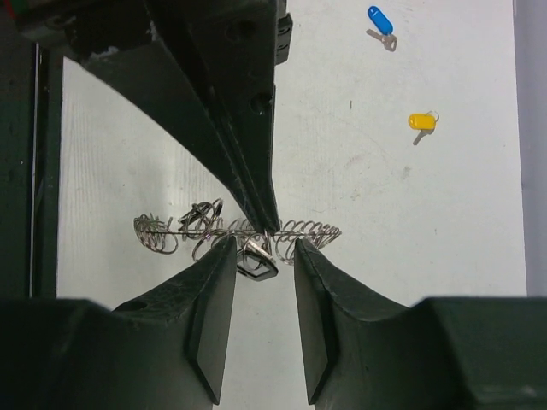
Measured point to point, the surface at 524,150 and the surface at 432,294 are 328mm apart.
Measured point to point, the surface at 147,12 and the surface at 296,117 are 367mm apart.
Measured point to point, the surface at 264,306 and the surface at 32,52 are 361mm apart.
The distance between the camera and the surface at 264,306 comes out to 400mm.
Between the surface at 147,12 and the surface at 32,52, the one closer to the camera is the surface at 147,12.
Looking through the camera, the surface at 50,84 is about 336mm away.
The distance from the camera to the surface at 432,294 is 494mm.
